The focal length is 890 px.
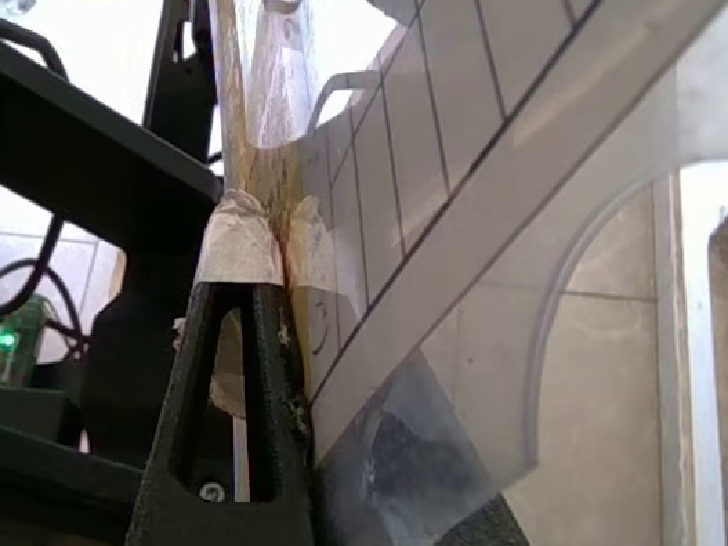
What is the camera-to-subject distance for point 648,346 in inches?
58.23

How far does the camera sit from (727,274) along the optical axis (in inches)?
51.67

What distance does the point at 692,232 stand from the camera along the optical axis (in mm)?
1382

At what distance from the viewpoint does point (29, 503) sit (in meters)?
0.173
